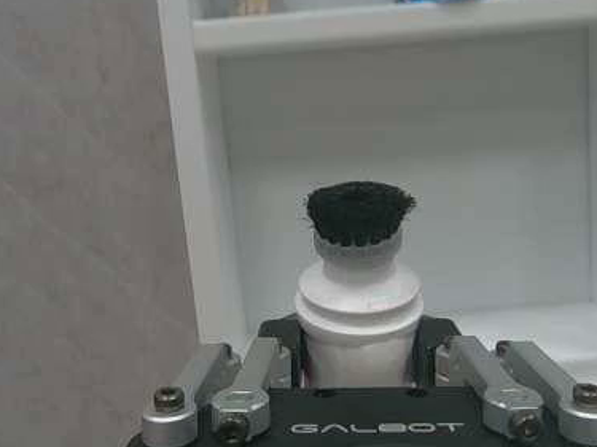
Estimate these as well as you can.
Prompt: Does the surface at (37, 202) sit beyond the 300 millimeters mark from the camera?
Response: yes

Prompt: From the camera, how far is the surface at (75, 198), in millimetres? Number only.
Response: 447

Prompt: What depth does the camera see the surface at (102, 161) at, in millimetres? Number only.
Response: 441

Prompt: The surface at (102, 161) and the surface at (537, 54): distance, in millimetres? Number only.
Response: 313

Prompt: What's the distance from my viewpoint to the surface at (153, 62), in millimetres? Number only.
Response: 423

